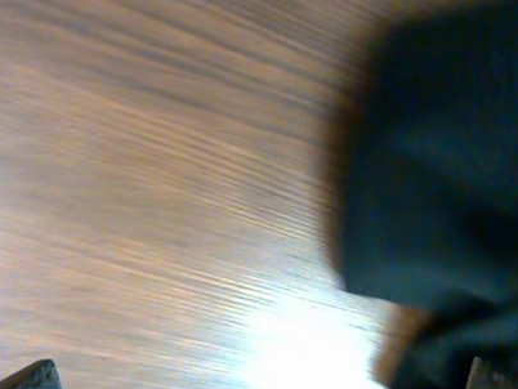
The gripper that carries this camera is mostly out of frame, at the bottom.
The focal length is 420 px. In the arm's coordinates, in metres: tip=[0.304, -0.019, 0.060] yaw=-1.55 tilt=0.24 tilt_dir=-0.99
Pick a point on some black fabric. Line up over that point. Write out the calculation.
Black fabric: pixel (512, 220)
Where the gripper would land: (227, 260)
Error right in the image ≈ 0.118 m
Error up in the image ≈ 0.013 m
Image right, in the arm's axes = (cos(yaw), sin(yaw)) = (cos(-1.55), sin(-1.55)) = (0.021, -1.000)
Image up, in the arm's axes = (-sin(yaw), cos(yaw)) = (1.000, 0.021)
Move = error right × image right + error up × image up = 0.118 × (0.021, -1.000) + 0.013 × (1.000, 0.021) = (0.015, -0.118) m
Target = tip + move = (0.304, -0.019) + (0.015, -0.118) = (0.319, -0.137) m
Distance to move = √(0.015² + (-0.118)²) = 0.119 m
Already lined up (within 0.02 m)? 0.119 ≥ 0.02, so no
